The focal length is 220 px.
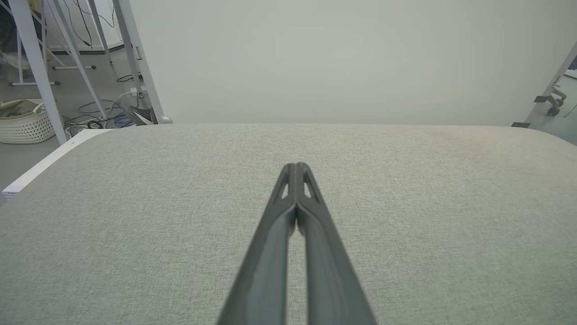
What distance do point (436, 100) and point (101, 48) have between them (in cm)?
276.5

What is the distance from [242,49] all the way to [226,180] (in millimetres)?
429

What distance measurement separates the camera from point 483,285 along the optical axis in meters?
0.20

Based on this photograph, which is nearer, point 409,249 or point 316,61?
point 409,249

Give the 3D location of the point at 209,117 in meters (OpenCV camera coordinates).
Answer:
(-0.255, -0.125, 0.716)

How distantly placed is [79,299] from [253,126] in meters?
0.35

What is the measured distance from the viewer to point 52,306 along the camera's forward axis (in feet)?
0.58

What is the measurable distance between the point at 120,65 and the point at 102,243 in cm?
236.9

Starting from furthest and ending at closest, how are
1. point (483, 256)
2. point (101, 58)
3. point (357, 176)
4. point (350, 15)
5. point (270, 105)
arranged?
point (101, 58), point (270, 105), point (350, 15), point (357, 176), point (483, 256)

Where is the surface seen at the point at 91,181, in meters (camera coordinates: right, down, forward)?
(-0.279, 0.037, 0.303)

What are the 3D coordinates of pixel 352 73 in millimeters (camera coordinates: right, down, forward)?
(180, -229, 612)

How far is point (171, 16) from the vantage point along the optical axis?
0.54 meters

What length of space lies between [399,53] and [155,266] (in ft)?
2.21

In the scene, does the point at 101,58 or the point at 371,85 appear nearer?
the point at 371,85

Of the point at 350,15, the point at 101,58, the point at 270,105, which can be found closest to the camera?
the point at 350,15

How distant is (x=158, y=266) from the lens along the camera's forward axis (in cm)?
20.8

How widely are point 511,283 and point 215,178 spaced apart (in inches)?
13.72

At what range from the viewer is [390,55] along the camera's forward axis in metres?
0.58

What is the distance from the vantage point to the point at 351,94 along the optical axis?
0.65m

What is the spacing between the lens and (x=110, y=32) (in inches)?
80.77

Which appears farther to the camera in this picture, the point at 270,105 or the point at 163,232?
the point at 270,105

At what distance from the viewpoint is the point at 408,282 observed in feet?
0.66

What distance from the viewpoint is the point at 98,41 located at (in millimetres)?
1995
